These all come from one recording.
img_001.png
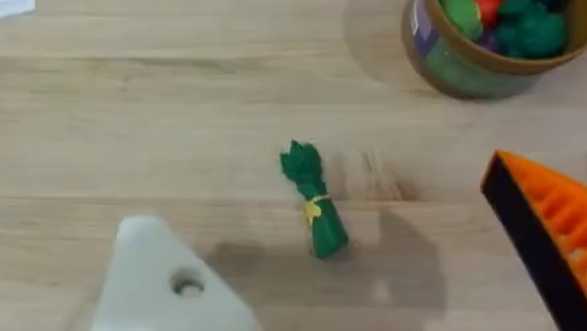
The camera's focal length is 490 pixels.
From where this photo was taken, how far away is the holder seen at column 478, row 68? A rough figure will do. Roughly 0.43 metres.
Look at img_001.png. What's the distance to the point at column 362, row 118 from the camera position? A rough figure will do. It's roughly 0.48 metres from the lens.
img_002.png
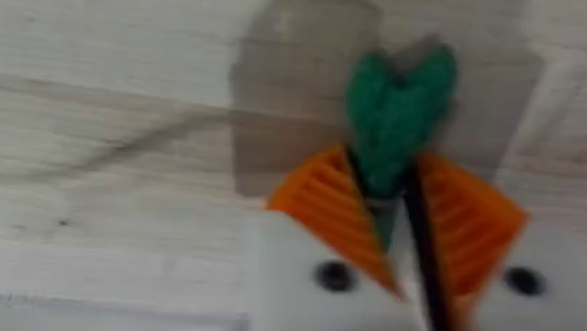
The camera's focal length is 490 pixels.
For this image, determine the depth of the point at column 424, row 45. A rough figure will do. Around 0.17 metres.
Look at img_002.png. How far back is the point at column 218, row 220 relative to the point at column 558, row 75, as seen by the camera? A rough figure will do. My estimate is 0.03 metres.
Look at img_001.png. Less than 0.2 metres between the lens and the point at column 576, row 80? No.
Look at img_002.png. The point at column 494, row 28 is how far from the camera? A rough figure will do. Depth: 0.16 metres.
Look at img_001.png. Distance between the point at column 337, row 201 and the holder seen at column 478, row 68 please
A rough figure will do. I get 0.16 metres.
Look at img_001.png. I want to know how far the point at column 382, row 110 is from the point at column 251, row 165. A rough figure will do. ~0.14 metres
